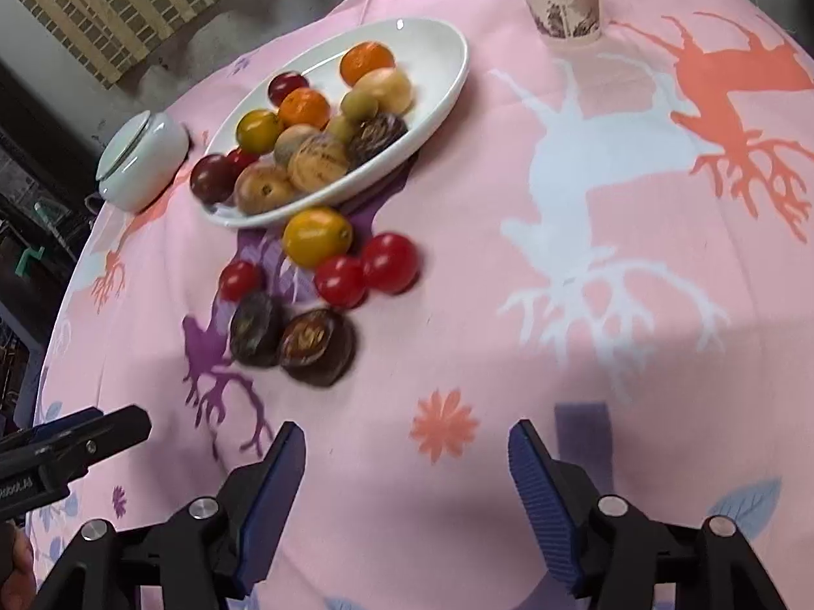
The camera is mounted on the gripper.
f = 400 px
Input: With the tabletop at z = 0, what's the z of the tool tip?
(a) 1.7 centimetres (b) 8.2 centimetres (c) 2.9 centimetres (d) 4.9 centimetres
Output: d
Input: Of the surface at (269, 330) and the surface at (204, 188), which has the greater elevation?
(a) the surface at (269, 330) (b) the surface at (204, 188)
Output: b
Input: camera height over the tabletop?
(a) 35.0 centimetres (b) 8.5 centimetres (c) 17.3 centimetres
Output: c
